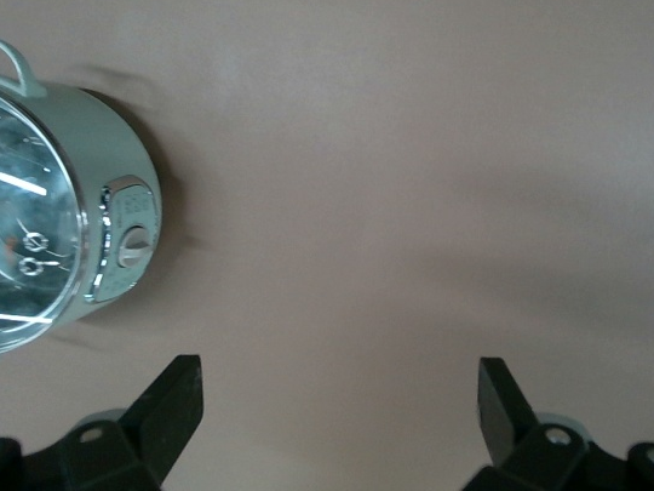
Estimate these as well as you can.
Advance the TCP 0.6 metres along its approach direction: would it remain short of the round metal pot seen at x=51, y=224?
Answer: No.
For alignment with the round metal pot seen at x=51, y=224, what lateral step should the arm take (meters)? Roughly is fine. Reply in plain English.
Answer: Roughly 0.31 metres left for the round metal pot seen at x=51, y=224.
